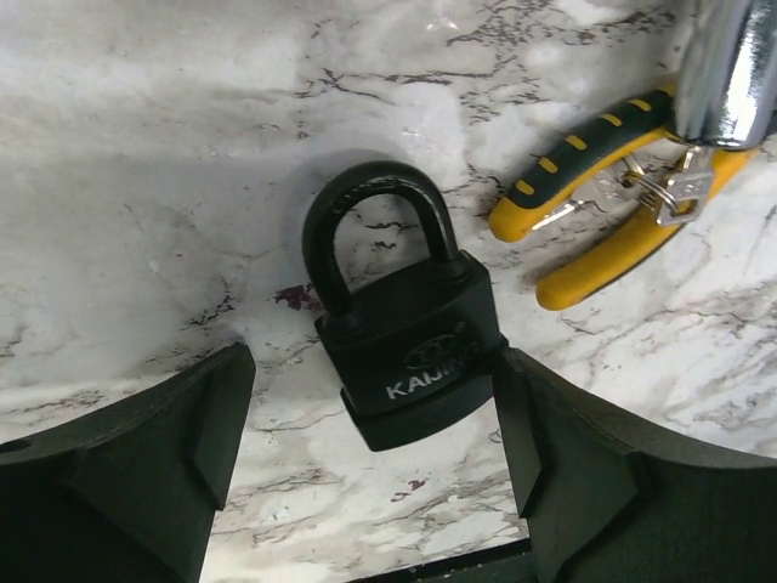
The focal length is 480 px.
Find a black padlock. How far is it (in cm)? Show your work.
Position in the image: (410, 340)
Edges: (316, 329), (483, 266)
Size in pixels = √((483 - 316)² + (329 - 266)²) = 178 px
Actual size ≈ 5.3 cm
Depth = focal length × actual size / size in pixels = 480 × 5.3 / 178 = 14.3 cm
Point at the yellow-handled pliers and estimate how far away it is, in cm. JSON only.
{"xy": [633, 124], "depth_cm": 13.0}
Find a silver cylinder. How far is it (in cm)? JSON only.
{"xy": [726, 84], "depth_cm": 11.0}
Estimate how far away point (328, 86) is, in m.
0.11
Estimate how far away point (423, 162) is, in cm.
13.1
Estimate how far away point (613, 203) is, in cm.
16.2
